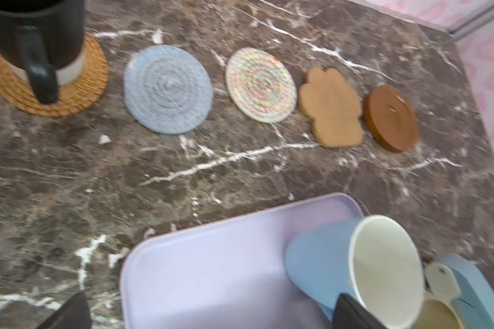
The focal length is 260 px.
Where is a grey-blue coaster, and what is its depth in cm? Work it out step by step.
Position in the image: (169, 93)
Opposite edges: (124, 89), (212, 89)
Apparent span = 212 - 124 = 88 px
Physical span ~ 10.3 cm
Distance from the camera = focal length * physical span / apparent span = 260 * 10.3 / 88 = 30.4 cm
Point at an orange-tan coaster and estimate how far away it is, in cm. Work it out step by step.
Position in the image: (329, 100)
Opposite edges: (328, 69), (333, 147)
Apparent span = sqrt((333 - 328)**2 + (147 - 69)**2) = 78 px
Physical span ~ 12.0 cm
Distance from the camera = focal length * physical span / apparent span = 260 * 12.0 / 78 = 40.0 cm
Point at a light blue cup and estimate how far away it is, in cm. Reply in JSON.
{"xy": [369, 241], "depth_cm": 25.0}
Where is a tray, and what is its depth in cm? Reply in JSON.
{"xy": [215, 307], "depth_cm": 25.7}
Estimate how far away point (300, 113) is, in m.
0.37
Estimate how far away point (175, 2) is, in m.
0.34
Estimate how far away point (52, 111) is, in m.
0.25
